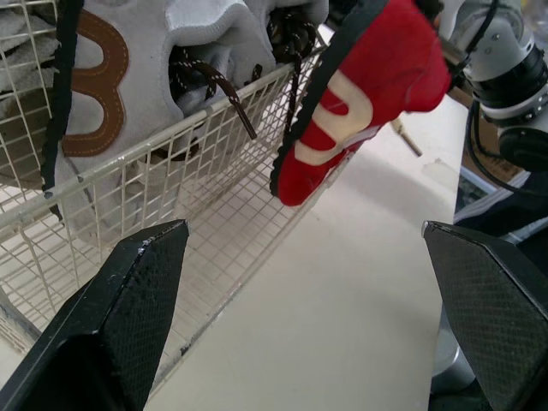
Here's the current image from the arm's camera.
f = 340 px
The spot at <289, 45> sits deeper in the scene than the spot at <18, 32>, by 6.5 centimetres.
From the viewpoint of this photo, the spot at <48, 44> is 14.6 centimetres away.
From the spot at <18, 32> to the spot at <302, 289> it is 24.2 centimetres.
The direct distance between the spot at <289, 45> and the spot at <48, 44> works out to 12.4 centimetres.
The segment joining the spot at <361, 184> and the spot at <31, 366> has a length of 38.4 centimetres.
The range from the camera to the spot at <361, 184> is 40.6 centimetres.
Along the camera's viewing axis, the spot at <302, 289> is 28.5 centimetres out.
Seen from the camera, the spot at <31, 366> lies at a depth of 5.3 centimetres.
